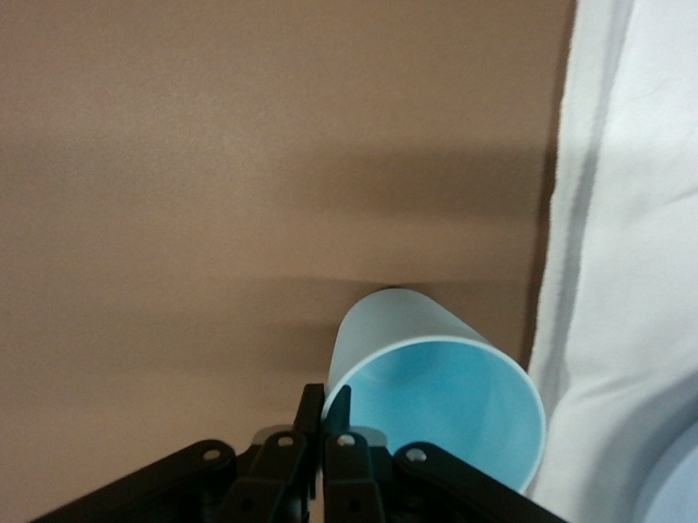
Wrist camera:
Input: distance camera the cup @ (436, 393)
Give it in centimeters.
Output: I'd estimate 20.4 centimeters.
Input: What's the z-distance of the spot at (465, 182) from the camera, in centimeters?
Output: About 20.0 centimeters.
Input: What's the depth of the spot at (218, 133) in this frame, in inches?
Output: Estimated at 7.7 inches.
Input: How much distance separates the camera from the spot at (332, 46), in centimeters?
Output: Roughly 18.6 centimeters from the viewpoint.
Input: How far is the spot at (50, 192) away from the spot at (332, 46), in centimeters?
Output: Looks like 15.1 centimeters.
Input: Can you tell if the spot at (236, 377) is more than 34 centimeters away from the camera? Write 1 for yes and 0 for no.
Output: 0
